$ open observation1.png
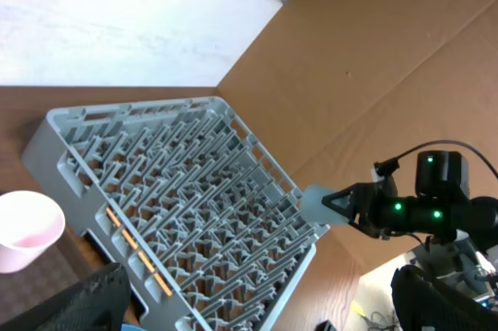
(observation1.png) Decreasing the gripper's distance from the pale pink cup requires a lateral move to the left.
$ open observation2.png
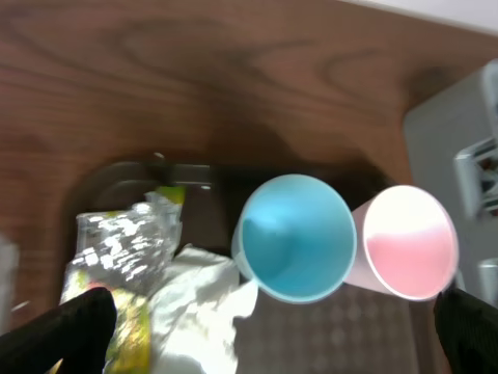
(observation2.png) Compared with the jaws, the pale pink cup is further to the right in the image.
